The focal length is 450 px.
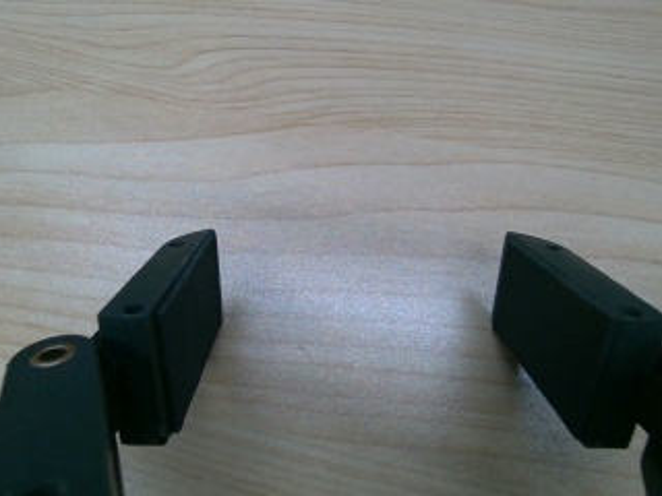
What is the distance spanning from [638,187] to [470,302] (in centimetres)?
6.3

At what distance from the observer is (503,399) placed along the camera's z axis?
0.322ft

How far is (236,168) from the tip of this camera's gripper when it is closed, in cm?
4.6

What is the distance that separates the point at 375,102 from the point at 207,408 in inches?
3.91

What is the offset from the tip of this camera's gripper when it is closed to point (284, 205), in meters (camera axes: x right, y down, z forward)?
(-0.019, -0.018, 0.008)

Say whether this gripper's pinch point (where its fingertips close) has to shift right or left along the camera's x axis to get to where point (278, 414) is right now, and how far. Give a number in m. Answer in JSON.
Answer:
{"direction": "left", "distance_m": 0.018}

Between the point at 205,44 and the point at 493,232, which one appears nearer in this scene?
the point at 493,232

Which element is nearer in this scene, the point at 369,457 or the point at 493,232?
the point at 369,457

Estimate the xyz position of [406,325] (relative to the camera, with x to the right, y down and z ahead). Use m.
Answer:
(0.018, 0.018, 0.106)

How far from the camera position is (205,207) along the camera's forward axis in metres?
0.120

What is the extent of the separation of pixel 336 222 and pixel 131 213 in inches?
2.14

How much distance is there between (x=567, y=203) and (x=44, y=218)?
141 mm

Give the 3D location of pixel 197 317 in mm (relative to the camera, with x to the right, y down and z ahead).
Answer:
(-23, 12, 78)

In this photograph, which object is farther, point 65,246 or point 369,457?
point 65,246

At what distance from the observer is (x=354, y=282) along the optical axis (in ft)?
0.363

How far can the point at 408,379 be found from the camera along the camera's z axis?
0.100 metres

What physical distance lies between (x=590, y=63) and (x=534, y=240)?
0.324 feet

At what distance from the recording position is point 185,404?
72 millimetres

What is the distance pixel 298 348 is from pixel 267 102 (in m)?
0.078

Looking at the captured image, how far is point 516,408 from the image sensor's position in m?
0.098

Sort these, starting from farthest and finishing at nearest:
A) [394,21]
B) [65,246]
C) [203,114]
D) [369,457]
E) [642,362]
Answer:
[394,21] > [203,114] > [65,246] > [369,457] > [642,362]

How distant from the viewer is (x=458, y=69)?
0.148 meters

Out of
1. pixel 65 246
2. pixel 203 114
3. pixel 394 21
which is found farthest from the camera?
pixel 394 21

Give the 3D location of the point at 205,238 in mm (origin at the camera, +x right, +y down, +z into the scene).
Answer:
(-24, -2, 87)

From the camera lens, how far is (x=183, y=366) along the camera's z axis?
7.2 centimetres

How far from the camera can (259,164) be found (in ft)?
0.416

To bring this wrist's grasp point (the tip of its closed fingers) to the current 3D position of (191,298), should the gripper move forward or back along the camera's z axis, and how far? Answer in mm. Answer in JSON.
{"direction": "back", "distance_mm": 36}
